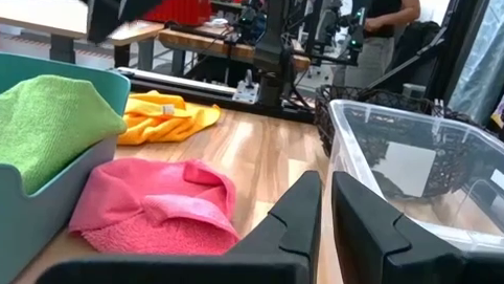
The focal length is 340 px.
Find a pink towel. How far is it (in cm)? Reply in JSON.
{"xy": [155, 205], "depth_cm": 30.0}
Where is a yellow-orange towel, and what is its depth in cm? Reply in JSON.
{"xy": [164, 119], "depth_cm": 54.9}
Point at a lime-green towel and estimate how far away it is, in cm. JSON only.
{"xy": [39, 125], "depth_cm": 30.1}
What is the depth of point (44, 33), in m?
1.30
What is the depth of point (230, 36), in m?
1.85
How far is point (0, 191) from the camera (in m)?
0.21
